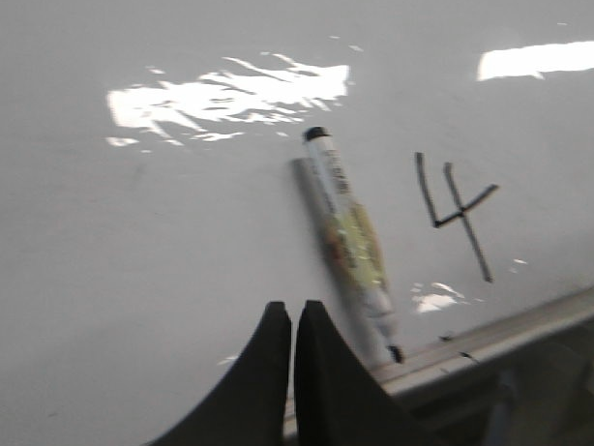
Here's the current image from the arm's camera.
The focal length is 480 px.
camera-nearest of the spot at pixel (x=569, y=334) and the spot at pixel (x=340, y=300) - The spot at pixel (x=340, y=300).
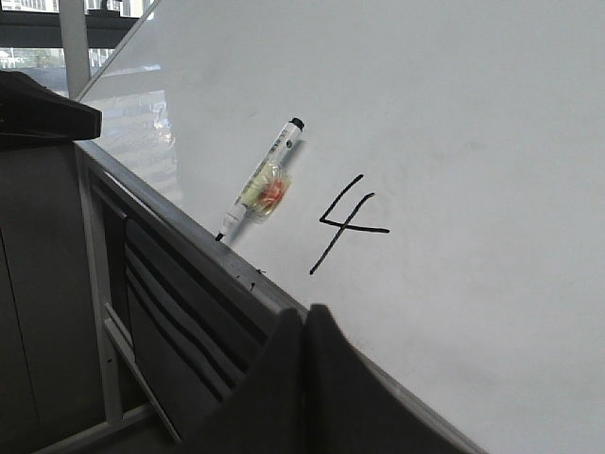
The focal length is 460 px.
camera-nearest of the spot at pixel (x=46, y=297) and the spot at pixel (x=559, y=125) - The spot at pixel (x=559, y=125).
